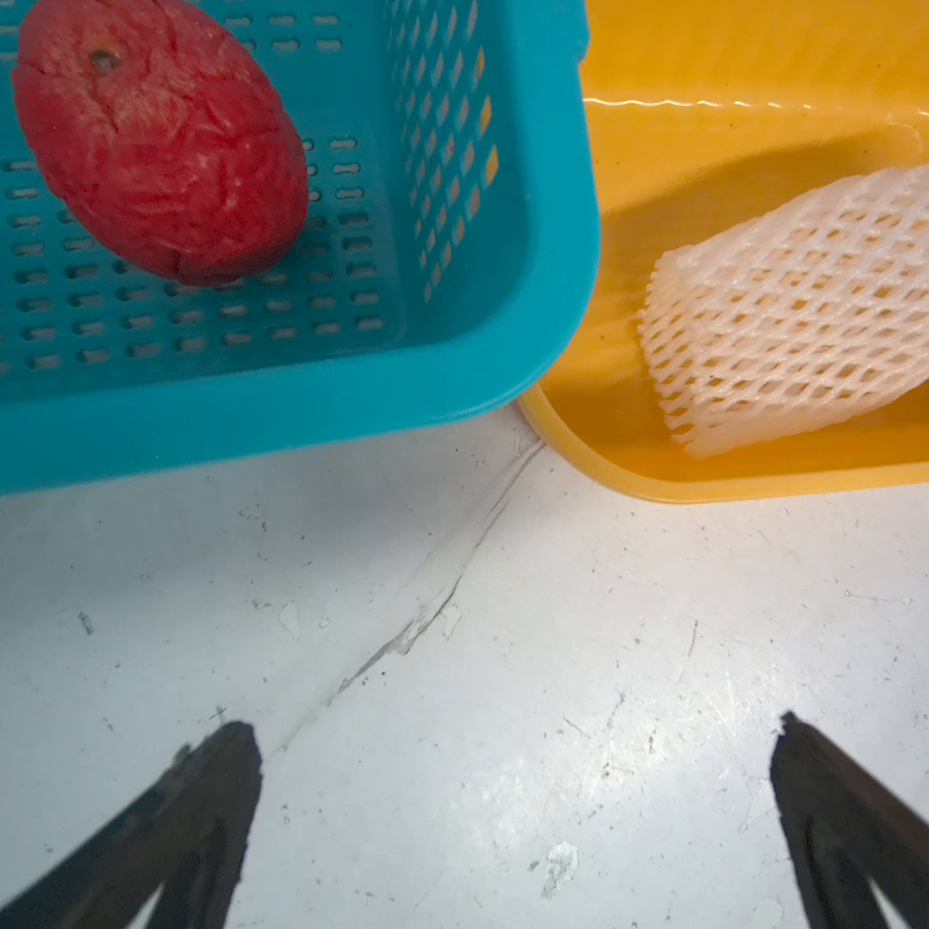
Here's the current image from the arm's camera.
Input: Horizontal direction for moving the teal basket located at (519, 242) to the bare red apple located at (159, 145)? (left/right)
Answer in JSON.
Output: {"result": "left"}
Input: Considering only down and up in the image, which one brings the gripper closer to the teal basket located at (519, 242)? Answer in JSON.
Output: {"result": "up"}
